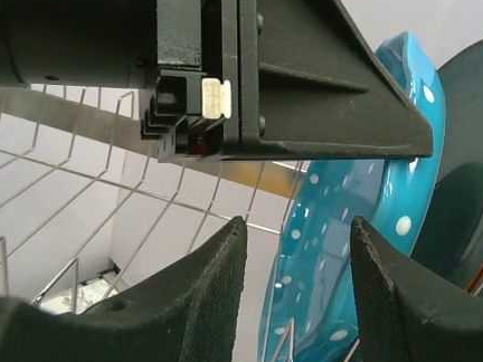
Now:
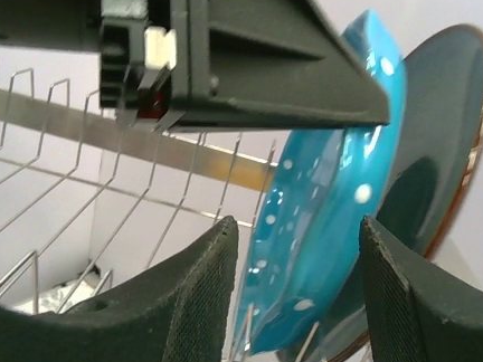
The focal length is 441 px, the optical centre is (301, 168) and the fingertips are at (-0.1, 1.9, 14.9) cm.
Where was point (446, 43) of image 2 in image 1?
out of view
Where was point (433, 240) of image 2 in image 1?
out of view
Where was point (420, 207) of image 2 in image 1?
[467, 225]
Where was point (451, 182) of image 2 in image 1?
out of view
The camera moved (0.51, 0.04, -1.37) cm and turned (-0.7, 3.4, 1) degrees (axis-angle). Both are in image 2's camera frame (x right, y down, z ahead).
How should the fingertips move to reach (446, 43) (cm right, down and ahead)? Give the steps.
Same point in image 1: out of view, so can't triangulate
Estimated depth ≈ 24.1 cm
Right of the camera = (x - centre x) × depth / focal length = (446 - 301) × 24.1 / 441 = 7.9 cm
Down from the camera = (y - centre y) × depth / focal length = (43 - 168) × 24.1 / 441 = -6.8 cm
Offset = (right, down, depth) - fingertips = (7.9, -6.8, 24.1) - (-0.1, 1.9, 14.9) = (8.0, -8.7, 9.2) cm
Between the fingers? no
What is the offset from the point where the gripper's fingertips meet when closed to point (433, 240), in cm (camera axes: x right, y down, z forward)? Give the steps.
Same point in image 1: out of view, so can't triangulate
Estimated depth ≈ 15.8 cm
Right of the camera = (x - centre x) × depth / focal length = (433 - 301) × 15.8 / 441 = 4.7 cm
Down from the camera = (y - centre y) × depth / focal length = (240 - 168) × 15.8 / 441 = 2.6 cm
Offset = (right, down, depth) - fingertips = (4.7, 2.6, 15.8) - (-0.1, 1.9, 14.9) = (4.8, 0.7, 0.9) cm
Between the fingers? maybe
